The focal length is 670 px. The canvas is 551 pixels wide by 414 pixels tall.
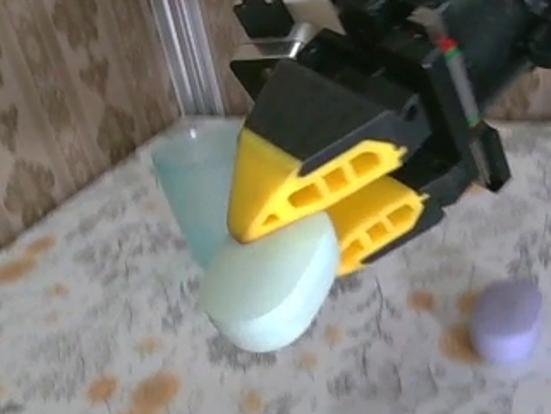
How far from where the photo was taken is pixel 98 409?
16.65 inches

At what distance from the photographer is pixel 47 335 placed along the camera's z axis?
0.507m

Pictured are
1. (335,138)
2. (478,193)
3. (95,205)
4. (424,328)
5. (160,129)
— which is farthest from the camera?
(160,129)

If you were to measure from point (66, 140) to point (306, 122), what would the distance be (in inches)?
21.79

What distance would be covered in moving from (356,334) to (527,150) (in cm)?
29.8

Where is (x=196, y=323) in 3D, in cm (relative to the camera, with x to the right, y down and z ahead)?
(-5.6, 8.5, 48.3)

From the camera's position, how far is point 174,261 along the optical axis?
56.7cm

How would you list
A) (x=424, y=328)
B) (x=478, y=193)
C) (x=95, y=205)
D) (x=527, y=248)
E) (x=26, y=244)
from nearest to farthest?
(x=424, y=328) < (x=527, y=248) < (x=478, y=193) < (x=26, y=244) < (x=95, y=205)

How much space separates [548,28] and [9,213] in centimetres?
56.0

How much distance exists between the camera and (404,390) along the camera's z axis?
1.257ft

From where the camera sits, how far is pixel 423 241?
1.711ft

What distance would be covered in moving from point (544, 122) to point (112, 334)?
511 mm

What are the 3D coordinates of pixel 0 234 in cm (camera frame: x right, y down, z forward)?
(-26.4, 2.8, 66.6)

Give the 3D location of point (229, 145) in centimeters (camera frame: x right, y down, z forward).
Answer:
(-3.5, -4.7, 52.7)

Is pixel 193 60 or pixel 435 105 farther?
pixel 193 60

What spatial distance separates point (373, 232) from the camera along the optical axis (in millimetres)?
265

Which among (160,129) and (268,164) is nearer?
(268,164)

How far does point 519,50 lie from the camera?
0.823ft

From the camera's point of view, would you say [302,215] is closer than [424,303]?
Yes

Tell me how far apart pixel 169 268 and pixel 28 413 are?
0.165 metres

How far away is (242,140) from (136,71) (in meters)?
0.617

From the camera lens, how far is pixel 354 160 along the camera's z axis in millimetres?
239

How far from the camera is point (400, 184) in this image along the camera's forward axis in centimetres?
25.6
